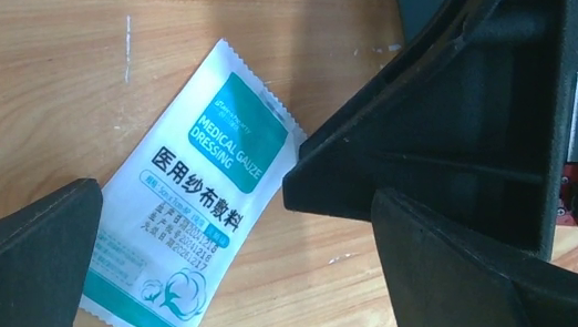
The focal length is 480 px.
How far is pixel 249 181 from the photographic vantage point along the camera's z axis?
18.4 cm

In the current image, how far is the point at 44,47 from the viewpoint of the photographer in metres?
0.135

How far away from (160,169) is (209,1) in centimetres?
6.3

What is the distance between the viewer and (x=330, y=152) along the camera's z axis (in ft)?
0.510

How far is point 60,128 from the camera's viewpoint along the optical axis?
14.1 centimetres

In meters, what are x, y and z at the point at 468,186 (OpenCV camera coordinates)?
(0.053, 0.007, 0.148)

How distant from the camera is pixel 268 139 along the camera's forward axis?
188mm

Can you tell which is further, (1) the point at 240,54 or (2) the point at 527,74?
(1) the point at 240,54

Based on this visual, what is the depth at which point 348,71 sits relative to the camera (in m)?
0.214

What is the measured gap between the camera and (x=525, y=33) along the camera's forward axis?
0.404 feet

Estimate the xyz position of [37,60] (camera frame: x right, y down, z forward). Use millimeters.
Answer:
(-76, -31, 134)

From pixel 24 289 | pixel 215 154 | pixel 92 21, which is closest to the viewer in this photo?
pixel 24 289

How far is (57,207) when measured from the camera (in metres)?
0.111

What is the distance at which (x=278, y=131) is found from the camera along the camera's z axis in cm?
19.2

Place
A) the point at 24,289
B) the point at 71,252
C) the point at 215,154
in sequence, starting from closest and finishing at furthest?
the point at 24,289 < the point at 71,252 < the point at 215,154

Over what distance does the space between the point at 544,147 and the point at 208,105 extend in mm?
104

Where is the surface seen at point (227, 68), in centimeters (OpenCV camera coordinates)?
(-2.3, -3.5, 17.5)

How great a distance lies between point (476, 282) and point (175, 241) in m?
0.107

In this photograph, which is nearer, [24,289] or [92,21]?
[24,289]

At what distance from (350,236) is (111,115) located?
0.123m

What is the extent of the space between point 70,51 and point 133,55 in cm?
2.1

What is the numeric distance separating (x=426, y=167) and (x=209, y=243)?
0.262 feet
